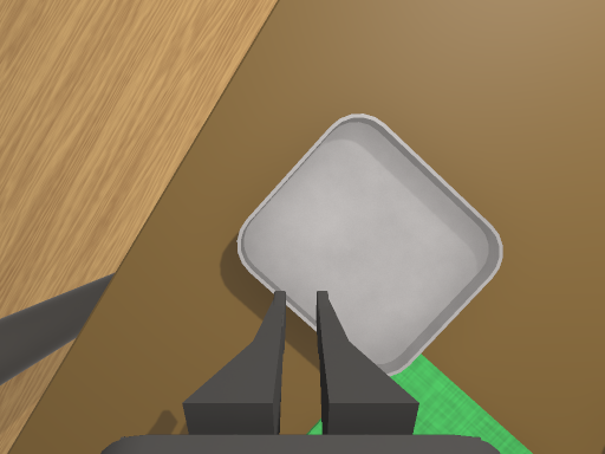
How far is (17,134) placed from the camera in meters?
1.024

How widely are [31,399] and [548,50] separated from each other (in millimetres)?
1397

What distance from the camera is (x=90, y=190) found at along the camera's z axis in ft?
3.407

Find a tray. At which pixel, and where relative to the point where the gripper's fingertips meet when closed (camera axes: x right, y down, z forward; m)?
[371,241], offset (0.050, -0.024, 0.097)

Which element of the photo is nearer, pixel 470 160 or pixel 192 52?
pixel 470 160

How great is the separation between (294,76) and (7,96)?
1121 millimetres

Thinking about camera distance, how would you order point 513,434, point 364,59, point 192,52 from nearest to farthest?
point 364,59, point 513,434, point 192,52

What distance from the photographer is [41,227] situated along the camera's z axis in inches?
41.10

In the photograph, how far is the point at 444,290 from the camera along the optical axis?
0.270m

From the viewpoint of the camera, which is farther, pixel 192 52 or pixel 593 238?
pixel 192 52

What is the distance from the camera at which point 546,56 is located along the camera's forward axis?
0.867 ft

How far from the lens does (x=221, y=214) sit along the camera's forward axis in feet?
0.883

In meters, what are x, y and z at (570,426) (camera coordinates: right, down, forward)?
(0.203, 0.151, 0.285)

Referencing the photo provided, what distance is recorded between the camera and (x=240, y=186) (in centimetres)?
26.8

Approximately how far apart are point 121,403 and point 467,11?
375 millimetres

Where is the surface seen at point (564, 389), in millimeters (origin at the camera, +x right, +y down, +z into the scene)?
(197, 122, 282)

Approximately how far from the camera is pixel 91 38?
3.309ft

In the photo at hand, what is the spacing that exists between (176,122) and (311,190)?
0.881 m
